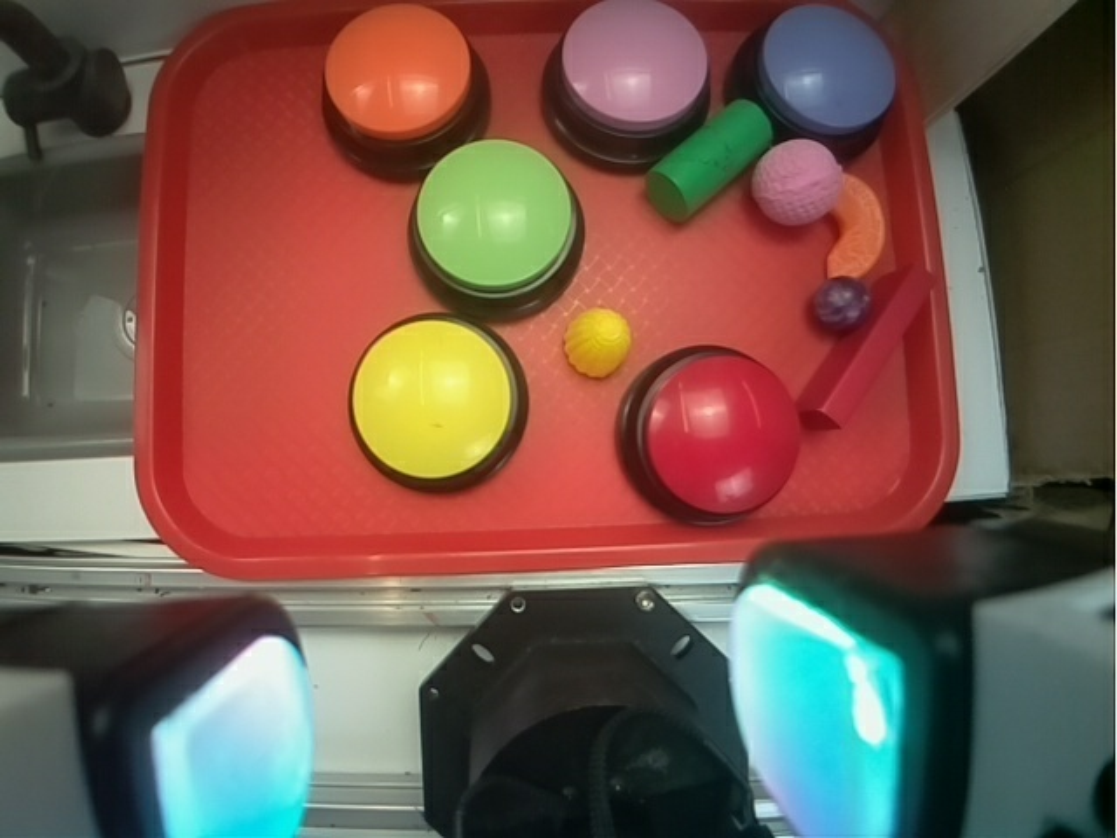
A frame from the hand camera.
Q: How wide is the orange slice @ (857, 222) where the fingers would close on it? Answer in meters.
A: About 0.024 meters.
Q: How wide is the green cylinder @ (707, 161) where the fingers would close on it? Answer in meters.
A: About 0.029 meters.
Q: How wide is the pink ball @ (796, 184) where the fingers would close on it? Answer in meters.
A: About 0.040 meters.
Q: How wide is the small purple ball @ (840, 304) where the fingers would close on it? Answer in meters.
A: About 0.026 meters.
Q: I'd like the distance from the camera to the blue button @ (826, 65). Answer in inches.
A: About 10.4 inches.
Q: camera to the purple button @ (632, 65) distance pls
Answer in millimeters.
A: About 266 millimeters.
